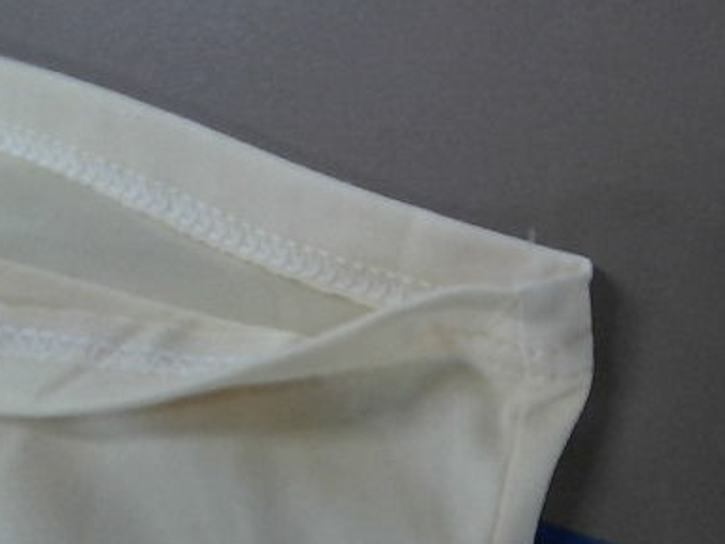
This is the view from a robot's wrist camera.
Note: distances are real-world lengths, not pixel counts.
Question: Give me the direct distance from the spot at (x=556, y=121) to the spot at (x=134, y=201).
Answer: About 88 mm, straight-line.

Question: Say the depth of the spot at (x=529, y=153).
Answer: The depth is 165 mm.

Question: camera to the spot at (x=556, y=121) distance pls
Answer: Looks like 163 mm.

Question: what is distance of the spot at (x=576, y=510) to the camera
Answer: Somewhere near 163 mm.

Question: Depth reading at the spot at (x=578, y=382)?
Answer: That's 158 mm.

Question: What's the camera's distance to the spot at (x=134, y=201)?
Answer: It's roughly 188 mm from the lens.

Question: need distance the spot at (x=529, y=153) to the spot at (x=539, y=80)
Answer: Just about 14 mm.

